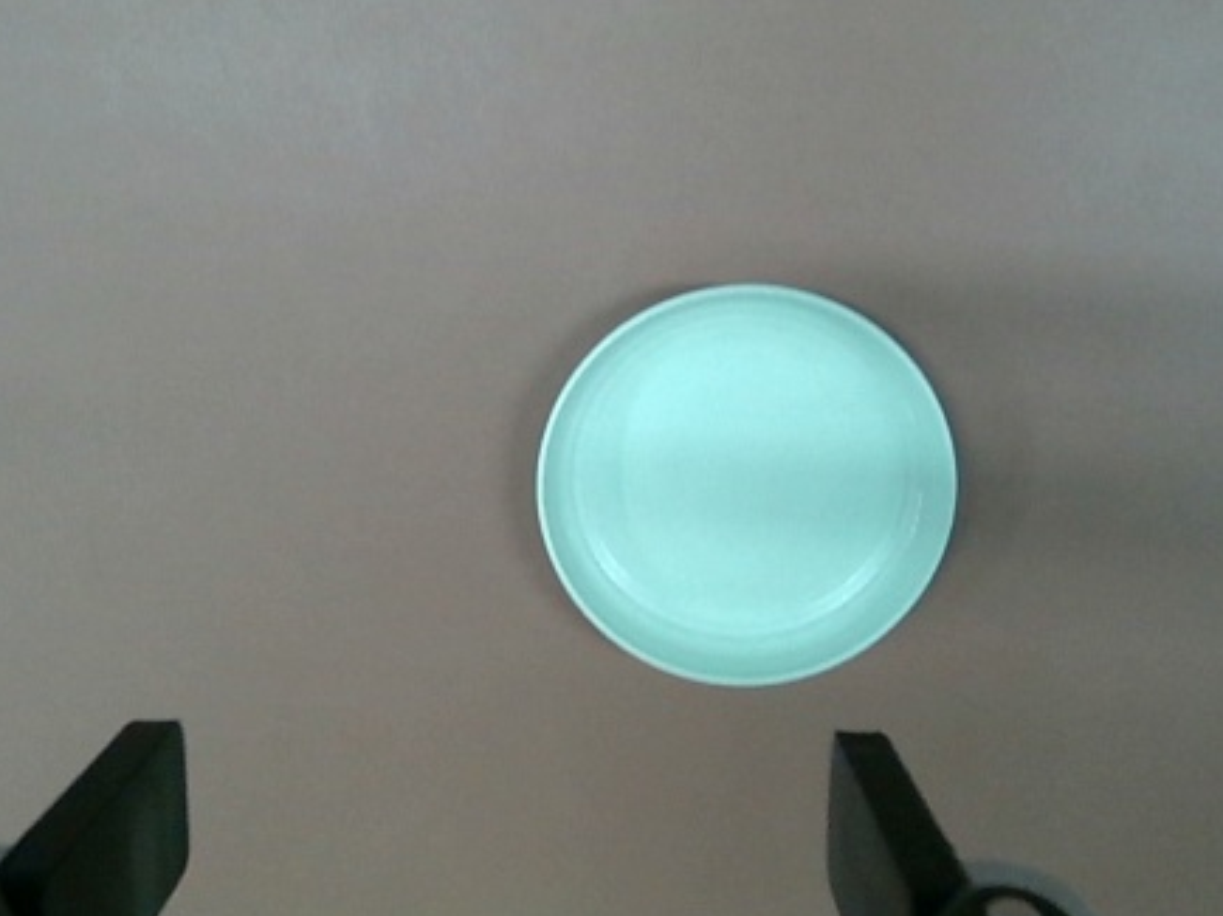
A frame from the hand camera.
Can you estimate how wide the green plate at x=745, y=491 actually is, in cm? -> Around 20.0 centimeters across.
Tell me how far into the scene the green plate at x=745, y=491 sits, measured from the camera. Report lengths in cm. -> I'd say 54.6 centimeters.
